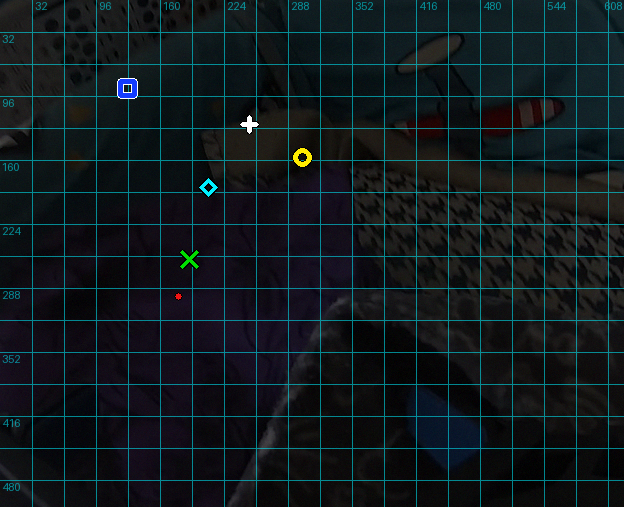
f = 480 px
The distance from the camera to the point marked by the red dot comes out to 0.261 metres.
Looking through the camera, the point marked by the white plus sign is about 0.443 metres away.
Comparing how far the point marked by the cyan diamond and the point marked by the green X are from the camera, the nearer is the point marked by the green X.
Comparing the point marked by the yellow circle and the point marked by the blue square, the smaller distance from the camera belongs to the point marked by the blue square.
